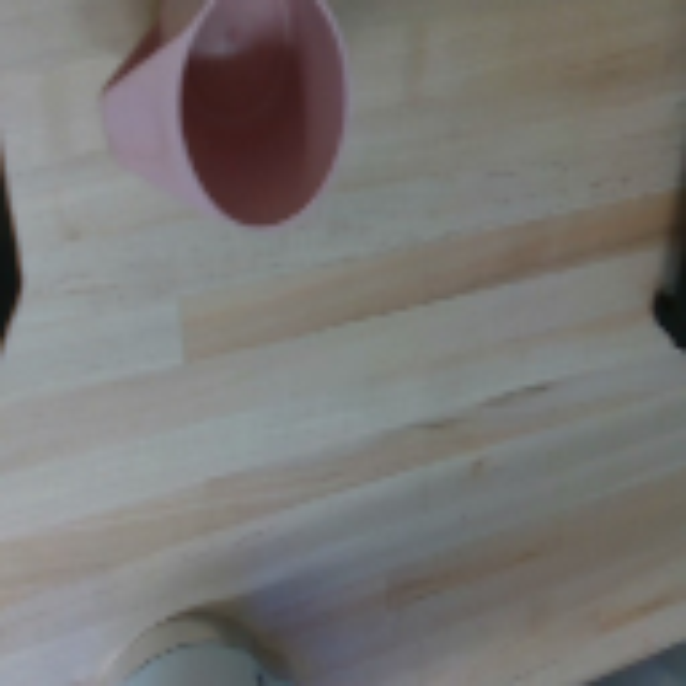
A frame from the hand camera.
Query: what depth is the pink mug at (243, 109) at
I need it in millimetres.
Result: Approximately 375 mm.
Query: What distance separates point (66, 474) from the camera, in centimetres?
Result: Roughly 41.6 cm from the viewpoint.
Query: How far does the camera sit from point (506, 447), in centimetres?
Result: It's roughly 53.7 cm from the lens.
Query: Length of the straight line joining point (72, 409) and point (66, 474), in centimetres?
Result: Estimated: 3.5 cm.
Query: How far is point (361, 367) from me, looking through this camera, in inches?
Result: It's 18.3 in away.
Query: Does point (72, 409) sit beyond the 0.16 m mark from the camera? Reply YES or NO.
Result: YES
